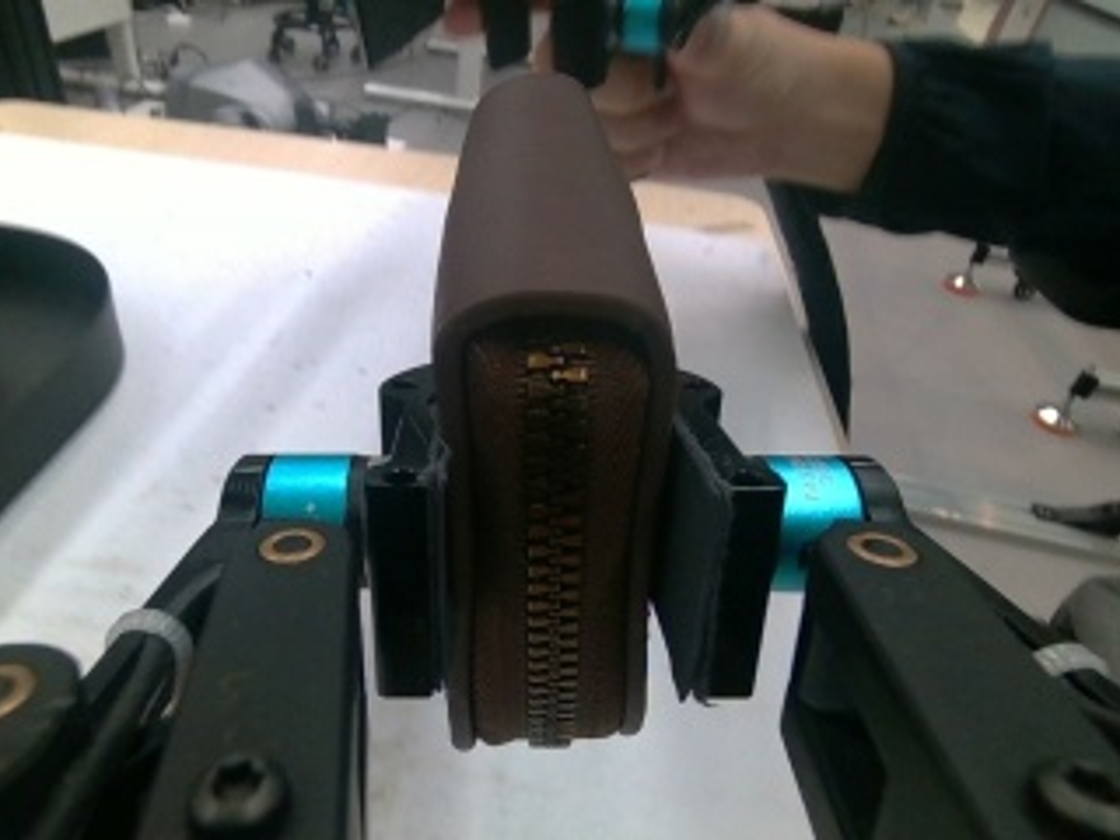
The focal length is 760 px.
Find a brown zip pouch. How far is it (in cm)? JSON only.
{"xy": [554, 362], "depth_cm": 8.2}
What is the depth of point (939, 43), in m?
0.298
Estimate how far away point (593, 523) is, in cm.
8.9
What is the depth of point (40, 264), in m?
0.326
